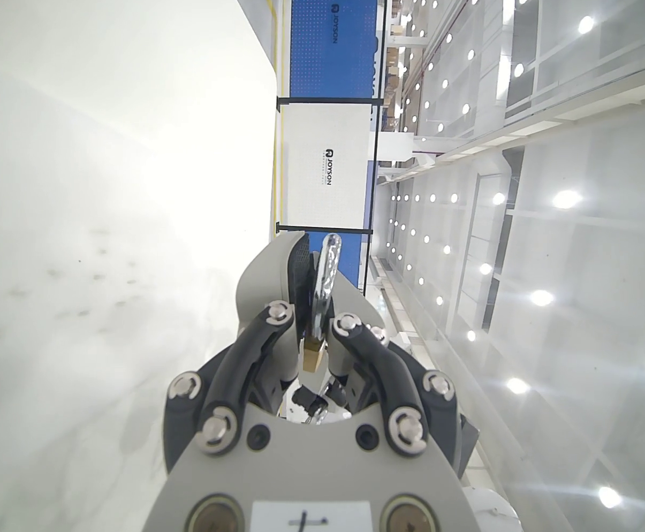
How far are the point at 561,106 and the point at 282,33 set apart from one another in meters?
4.297

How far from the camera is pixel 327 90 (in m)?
2.497

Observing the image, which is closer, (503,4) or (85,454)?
(85,454)

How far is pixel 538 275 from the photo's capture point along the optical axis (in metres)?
5.231

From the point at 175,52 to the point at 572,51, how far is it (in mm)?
6134

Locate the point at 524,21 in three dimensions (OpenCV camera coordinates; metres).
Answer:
(3.874, -4.662, 4.271)

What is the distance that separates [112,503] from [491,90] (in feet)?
24.933

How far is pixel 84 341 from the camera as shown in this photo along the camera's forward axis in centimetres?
16.4

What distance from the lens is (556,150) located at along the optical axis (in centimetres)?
443.9

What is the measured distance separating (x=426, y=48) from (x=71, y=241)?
10.277 metres

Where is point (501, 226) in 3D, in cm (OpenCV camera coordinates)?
(444.6, -98.6, 623.3)

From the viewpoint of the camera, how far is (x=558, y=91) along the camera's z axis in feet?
12.679

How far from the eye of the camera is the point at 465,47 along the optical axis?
234.19 inches

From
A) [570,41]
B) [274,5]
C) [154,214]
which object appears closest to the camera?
[154,214]

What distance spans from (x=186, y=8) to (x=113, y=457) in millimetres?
403

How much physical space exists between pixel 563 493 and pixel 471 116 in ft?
27.606

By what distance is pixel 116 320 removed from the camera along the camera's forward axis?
0.189 m

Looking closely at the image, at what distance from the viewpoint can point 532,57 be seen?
4291 millimetres

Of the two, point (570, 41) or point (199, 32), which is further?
point (570, 41)

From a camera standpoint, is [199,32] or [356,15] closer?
[199,32]

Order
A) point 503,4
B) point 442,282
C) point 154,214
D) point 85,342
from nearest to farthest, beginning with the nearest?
point 85,342
point 154,214
point 503,4
point 442,282

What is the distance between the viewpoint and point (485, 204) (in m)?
6.688

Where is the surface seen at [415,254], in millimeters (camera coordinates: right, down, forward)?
(3619, -449, 9992)
